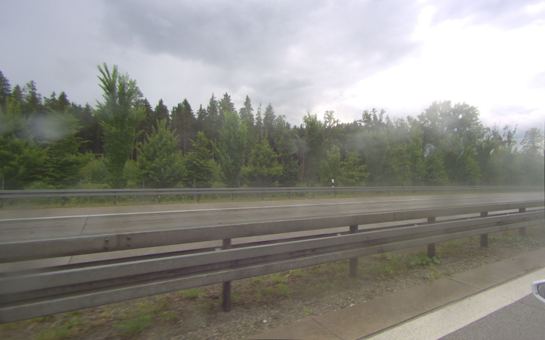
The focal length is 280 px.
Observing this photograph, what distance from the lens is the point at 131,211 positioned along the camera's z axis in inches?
437

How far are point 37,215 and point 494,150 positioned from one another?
2017 inches

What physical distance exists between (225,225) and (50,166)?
16.4 metres

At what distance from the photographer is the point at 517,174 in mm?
42115

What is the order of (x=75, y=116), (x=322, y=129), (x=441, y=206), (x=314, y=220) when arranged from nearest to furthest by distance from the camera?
(x=314, y=220), (x=441, y=206), (x=75, y=116), (x=322, y=129)

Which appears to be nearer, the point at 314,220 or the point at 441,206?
the point at 314,220

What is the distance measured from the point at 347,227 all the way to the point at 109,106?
16201 millimetres

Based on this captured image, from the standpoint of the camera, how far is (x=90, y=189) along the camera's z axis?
12820 millimetres

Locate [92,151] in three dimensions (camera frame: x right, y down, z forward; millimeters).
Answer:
(-10405, -1122, 15957)

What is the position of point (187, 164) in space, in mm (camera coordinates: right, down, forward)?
(-5800, -510, 18541)

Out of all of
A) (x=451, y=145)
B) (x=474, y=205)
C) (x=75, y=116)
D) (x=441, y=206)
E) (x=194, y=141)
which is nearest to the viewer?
(x=441, y=206)

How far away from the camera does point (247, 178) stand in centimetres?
2167

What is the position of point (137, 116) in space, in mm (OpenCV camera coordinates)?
(-8075, -3159, 16449)

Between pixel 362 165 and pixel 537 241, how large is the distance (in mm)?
19886

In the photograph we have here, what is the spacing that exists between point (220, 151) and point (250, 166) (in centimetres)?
250

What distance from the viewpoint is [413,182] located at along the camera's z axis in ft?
102

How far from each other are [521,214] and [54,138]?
777 inches

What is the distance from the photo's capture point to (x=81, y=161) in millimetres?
15705

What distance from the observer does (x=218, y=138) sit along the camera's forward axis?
1954cm

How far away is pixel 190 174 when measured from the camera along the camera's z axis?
18568 millimetres

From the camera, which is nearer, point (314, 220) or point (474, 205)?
point (314, 220)

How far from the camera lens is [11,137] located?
45.9ft

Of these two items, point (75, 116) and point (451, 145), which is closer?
point (75, 116)
